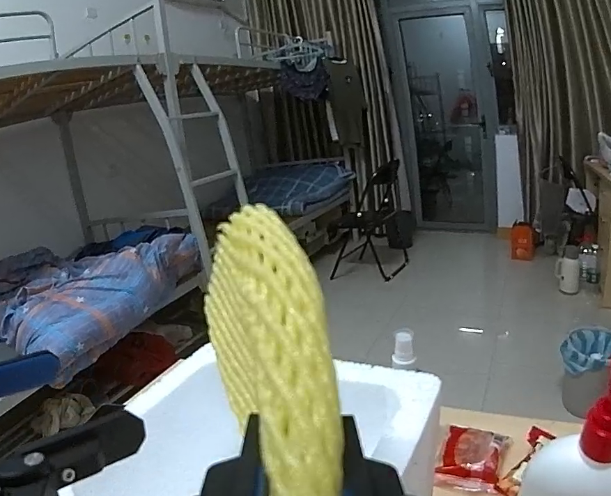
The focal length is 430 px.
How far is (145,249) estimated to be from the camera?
5.141 ft

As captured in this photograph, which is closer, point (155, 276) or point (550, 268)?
point (155, 276)

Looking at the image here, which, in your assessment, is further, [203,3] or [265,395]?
[203,3]

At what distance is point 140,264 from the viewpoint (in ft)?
4.955

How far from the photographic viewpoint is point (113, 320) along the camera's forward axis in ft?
4.405

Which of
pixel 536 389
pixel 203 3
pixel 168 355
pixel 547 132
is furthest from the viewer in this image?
pixel 203 3

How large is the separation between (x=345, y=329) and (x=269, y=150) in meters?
2.408

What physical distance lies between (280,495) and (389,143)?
12.073 feet

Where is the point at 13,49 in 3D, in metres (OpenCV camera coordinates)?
(-1.713, -1.287, 1.927)

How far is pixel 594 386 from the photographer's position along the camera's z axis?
121.2cm

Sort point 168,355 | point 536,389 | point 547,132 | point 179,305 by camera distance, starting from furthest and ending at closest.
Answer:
point 547,132 > point 179,305 > point 168,355 > point 536,389

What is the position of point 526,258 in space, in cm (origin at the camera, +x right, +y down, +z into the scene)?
(162.0, 3.0, 285.2)

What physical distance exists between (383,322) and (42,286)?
66.31 inches

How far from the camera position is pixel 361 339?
2105 mm

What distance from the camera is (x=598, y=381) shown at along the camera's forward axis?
120.3 cm

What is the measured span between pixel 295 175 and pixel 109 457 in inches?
135.21

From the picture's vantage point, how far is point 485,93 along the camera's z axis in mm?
3220

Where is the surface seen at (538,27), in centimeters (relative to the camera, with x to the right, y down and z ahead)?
(179.4, -181.5, 267.8)

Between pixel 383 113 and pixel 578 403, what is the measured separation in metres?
2.825

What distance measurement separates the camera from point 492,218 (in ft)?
11.306

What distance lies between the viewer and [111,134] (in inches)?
102.68

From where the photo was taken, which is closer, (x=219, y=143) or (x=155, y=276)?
(x=155, y=276)

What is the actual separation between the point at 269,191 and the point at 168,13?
1743 mm
